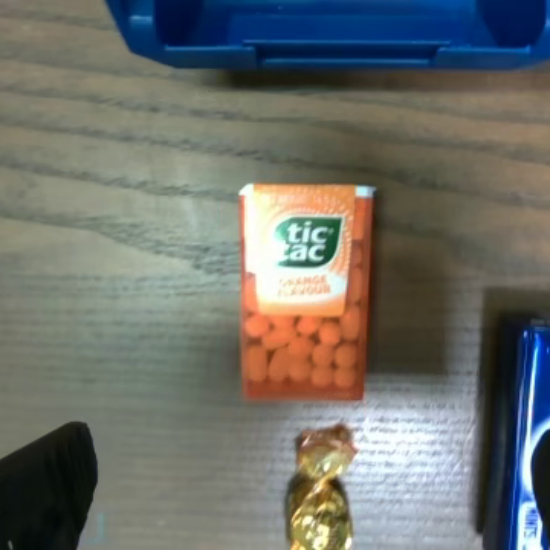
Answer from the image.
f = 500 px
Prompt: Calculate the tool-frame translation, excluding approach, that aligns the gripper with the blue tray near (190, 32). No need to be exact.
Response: 34 mm left, then 74 mm up

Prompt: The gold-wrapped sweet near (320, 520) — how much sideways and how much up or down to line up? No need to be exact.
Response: 2 mm right, then 62 mm down

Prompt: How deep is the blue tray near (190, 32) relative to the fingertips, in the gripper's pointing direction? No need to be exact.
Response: 67 mm

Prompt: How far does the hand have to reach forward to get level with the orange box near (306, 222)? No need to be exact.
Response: 62 mm

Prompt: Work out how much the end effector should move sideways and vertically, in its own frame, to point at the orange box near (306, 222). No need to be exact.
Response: 4 mm left, then 26 mm up

